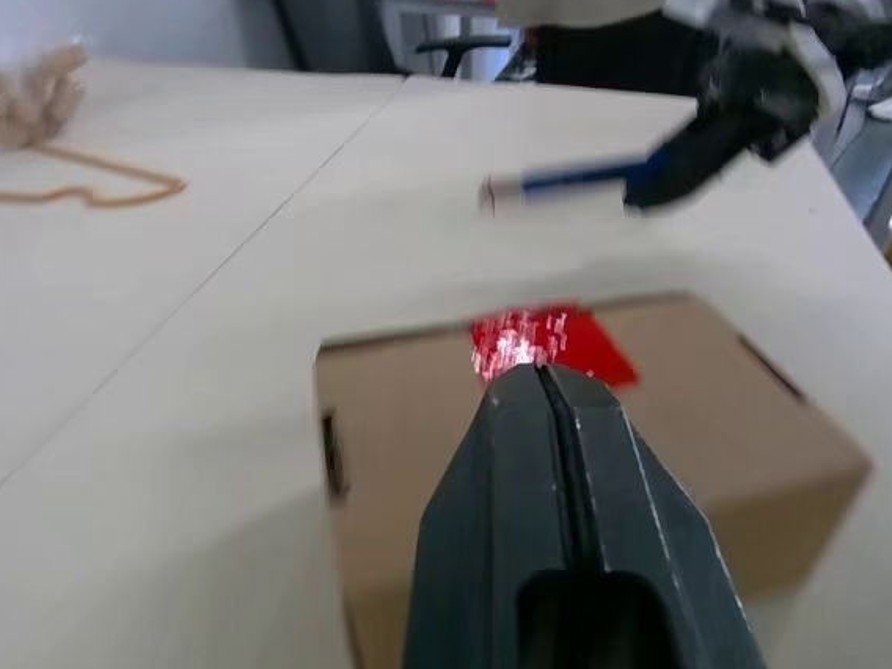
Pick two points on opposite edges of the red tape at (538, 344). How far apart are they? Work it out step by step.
Physical size ≈ 5.3 cm
Edges: (471, 341), (621, 349)
Size in the image = √((621 - 471)² + (349 - 341)²) = 150 px
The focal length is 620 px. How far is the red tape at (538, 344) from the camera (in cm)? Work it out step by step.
Distance from the camera = focal length · physical size / size in the image = 620 · 5.3 / 150 = 21.9 cm
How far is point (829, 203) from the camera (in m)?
0.476
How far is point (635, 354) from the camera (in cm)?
21.6
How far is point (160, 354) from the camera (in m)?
0.320
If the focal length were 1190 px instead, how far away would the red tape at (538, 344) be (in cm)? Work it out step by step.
Distance from the camera = focal length · physical size / size in the image = 1190 · 5.3 / 150 = 42.0 cm
